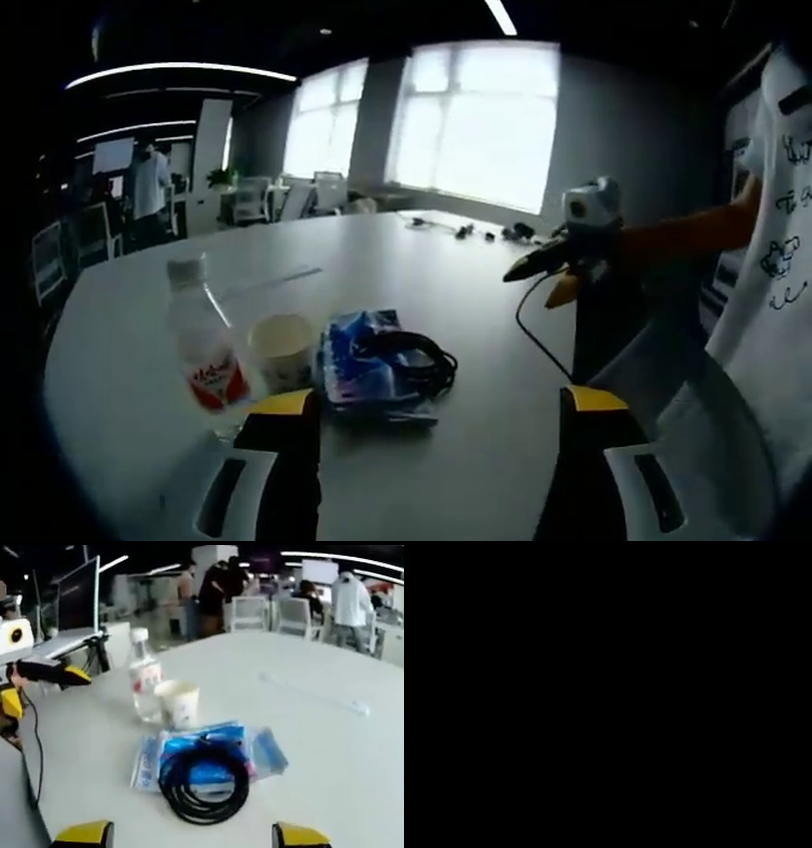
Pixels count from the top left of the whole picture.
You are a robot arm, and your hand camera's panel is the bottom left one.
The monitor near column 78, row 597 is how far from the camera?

The depth is 631 mm.

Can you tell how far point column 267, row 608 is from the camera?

It's 2945 mm away.

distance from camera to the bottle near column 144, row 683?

393 mm or so.

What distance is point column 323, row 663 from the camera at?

The depth is 718 mm.

